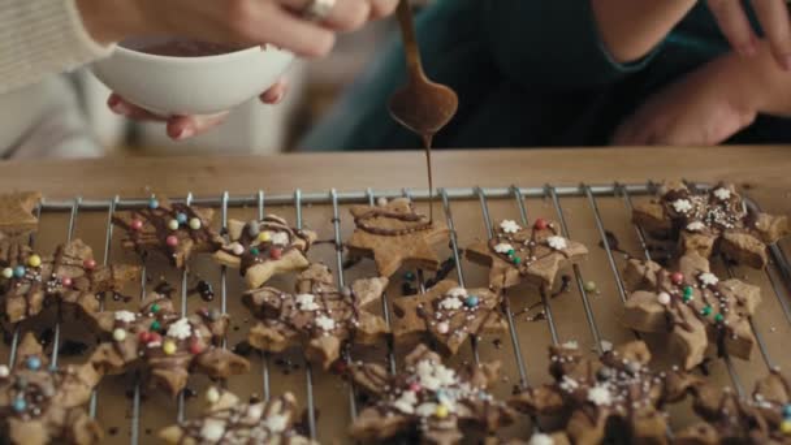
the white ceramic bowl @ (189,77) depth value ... 0.909 m
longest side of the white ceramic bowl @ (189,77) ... 0.120 m
